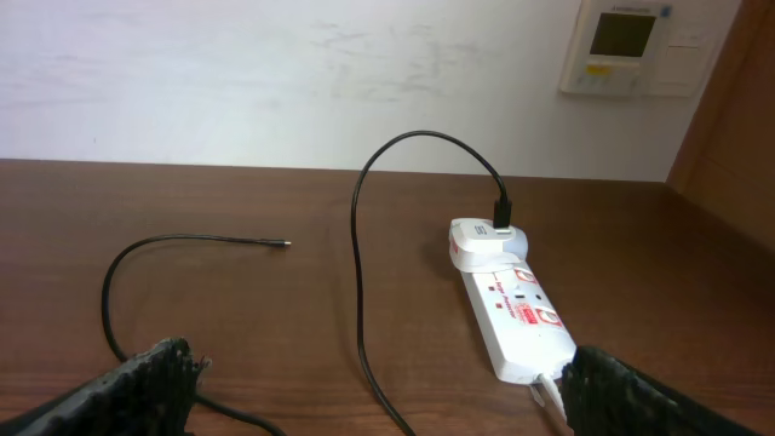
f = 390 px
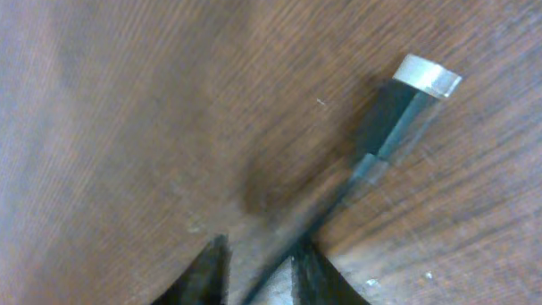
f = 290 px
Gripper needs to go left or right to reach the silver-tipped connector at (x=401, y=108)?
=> For alignment with the silver-tipped connector at (x=401, y=108), the direction of travel is right.
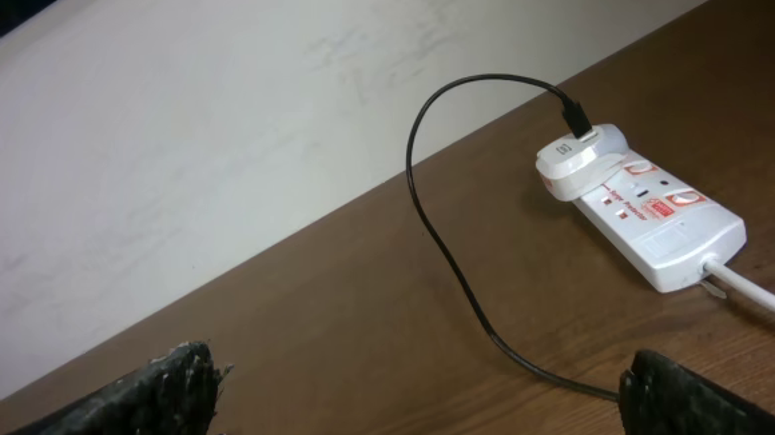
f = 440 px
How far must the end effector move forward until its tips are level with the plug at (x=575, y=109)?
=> The along-axis distance from the fingertips to the plug at (x=575, y=109) works out to 28.1 centimeters.
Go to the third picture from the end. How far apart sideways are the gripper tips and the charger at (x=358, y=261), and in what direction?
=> Measured left/right from the fingertips, the charger at (x=358, y=261) sits 2.8 centimeters to the left.
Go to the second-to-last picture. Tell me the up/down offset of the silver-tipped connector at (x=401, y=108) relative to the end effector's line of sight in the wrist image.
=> In end-effector coordinates, the vertical delta from the gripper's pointing axis to the silver-tipped connector at (x=401, y=108) is 4.7 centimeters up.
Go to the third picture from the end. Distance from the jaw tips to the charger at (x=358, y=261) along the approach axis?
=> For the fingertips to be even with the charger at (x=358, y=261), the arm must advance 26.8 centimeters.
